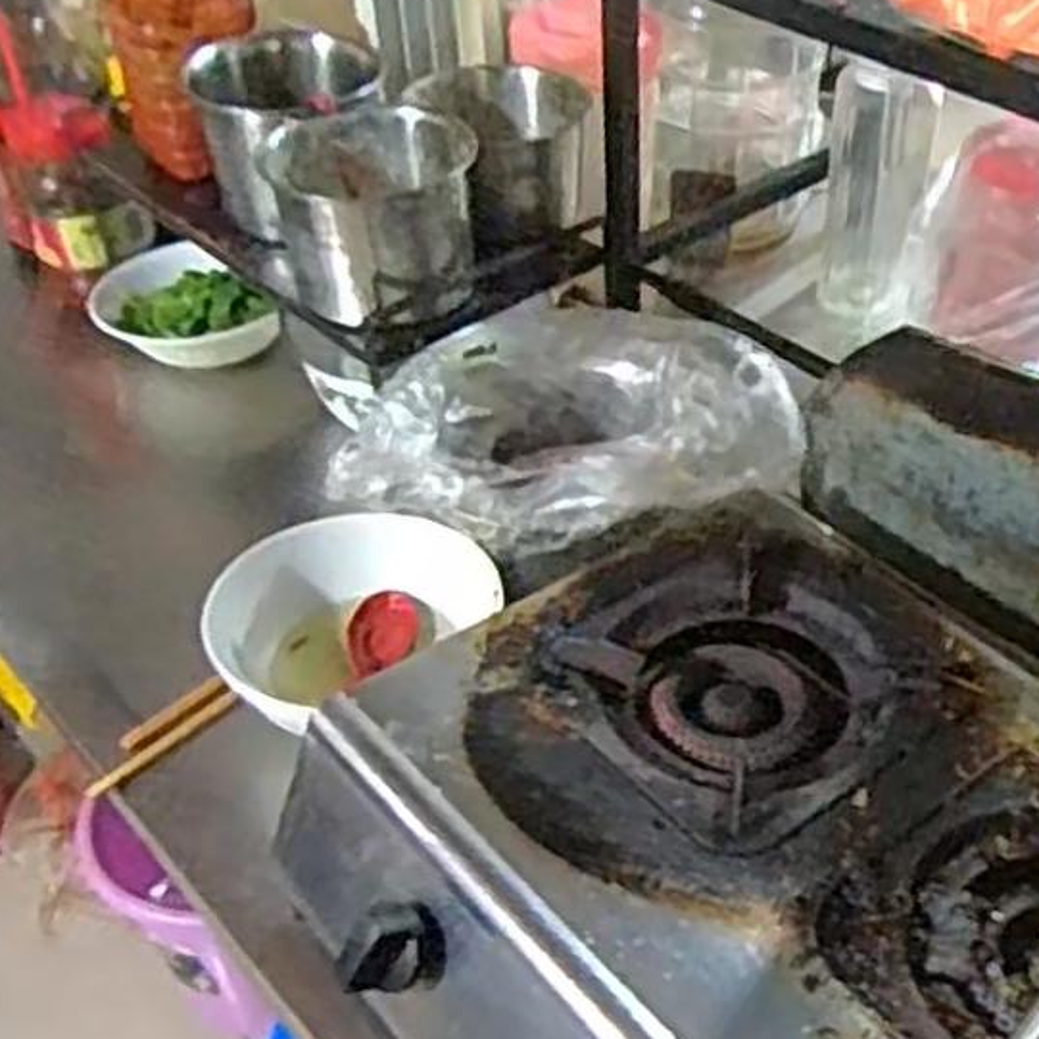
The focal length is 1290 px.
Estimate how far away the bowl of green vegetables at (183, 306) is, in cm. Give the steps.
Edge pixels: (86, 310), (278, 310)
Physical size: about 15.6 cm
Size in the image = 278 - 86 = 192 px
Distance = focal length * physical size / size in the image = 1290 * 15.6 / 192 = 104.8 cm
